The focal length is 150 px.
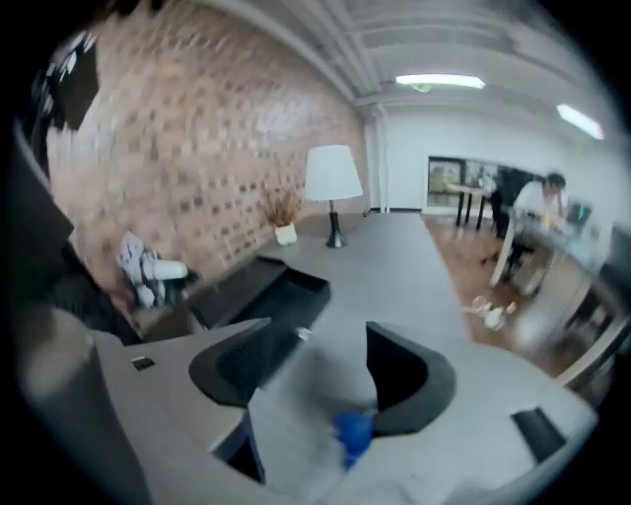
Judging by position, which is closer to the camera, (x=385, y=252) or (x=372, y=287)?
(x=372, y=287)

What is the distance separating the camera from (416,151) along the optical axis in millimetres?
2387

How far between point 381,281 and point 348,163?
37.1cm

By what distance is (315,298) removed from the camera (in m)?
0.285

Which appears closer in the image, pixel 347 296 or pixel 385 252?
pixel 347 296

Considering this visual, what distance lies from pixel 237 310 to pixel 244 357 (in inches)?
10.02

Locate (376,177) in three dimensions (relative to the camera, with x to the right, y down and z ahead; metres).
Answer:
(1.378, -1.683, 3.090)

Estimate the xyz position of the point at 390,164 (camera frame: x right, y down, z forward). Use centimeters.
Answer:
(162.6, -187.2, 277.8)

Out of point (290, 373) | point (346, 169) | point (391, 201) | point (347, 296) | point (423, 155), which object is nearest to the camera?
point (290, 373)

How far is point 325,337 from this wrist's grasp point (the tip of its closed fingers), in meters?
0.193

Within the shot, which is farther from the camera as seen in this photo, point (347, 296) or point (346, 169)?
point (346, 169)

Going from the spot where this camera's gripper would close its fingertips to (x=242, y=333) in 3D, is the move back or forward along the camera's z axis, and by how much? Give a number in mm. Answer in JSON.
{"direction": "back", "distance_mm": 42}

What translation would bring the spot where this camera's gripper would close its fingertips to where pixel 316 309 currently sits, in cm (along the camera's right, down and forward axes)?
(0.8, 6.9, 18.7)

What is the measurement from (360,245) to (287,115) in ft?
3.824

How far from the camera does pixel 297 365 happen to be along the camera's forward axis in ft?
0.713

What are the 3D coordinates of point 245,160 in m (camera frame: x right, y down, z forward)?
(-0.409, -0.522, 0.740)

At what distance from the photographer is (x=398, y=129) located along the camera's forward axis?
2.335 metres

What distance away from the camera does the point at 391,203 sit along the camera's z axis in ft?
10.392

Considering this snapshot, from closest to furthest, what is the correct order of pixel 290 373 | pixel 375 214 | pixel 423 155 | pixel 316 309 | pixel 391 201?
pixel 290 373 < pixel 316 309 < pixel 375 214 < pixel 423 155 < pixel 391 201

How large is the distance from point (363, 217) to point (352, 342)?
0.782 m

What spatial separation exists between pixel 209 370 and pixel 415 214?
3.363ft

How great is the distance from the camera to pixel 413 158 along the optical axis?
248.2cm

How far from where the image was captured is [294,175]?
1.111 m

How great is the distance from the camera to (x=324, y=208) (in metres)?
1.583

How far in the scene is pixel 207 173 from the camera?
1.889 ft

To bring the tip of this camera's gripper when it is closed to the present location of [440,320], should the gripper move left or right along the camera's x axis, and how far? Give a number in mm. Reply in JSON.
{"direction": "right", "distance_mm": 251}

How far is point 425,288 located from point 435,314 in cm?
8.0
